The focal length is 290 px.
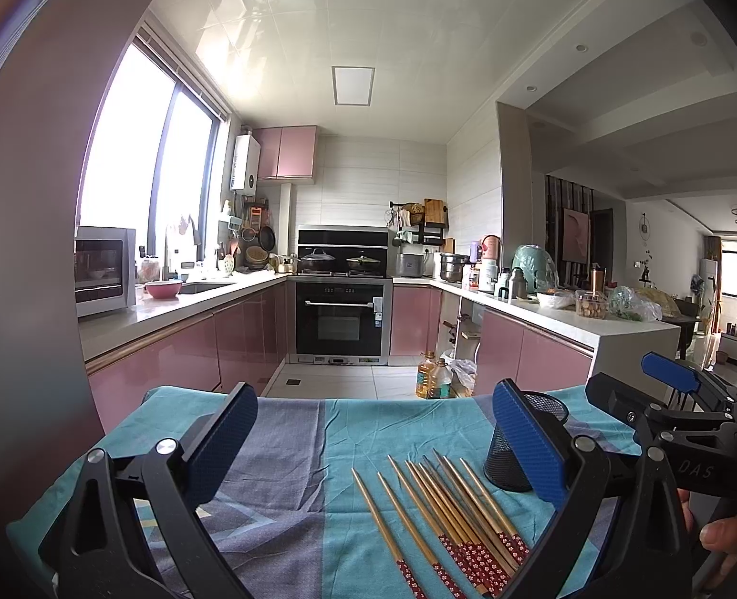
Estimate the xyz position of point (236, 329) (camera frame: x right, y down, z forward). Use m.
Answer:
(-0.662, 0.150, 1.369)

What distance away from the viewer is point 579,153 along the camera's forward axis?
2.258 meters

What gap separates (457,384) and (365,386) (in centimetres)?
72.7

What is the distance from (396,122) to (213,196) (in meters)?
1.835

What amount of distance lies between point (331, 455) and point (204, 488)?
0.307m

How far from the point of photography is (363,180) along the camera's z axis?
2936 millimetres

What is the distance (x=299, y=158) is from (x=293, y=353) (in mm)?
1867

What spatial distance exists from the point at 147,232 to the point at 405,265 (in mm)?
2116

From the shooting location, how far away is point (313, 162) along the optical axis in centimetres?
261.4

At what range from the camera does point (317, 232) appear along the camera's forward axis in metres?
2.858

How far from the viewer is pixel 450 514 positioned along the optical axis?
0.760 feet

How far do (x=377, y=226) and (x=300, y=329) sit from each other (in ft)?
4.247

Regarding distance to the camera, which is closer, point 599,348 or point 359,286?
point 599,348

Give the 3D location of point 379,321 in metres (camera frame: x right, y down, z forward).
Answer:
(0.100, 0.191, 2.558)

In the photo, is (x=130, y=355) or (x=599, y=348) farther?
(x=599, y=348)

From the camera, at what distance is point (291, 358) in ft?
8.409

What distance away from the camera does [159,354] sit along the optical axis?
2.204 ft

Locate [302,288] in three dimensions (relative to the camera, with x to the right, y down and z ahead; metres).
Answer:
(-0.568, -0.098, 2.478)

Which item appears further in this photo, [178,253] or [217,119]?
[217,119]

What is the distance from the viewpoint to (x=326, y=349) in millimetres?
2582

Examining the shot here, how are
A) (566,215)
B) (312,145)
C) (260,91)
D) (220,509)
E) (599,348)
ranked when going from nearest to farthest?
(220,509) < (599,348) < (260,91) < (312,145) < (566,215)

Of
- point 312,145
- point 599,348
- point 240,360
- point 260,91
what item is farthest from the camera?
point 312,145

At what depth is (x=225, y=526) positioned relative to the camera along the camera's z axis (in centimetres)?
19.3
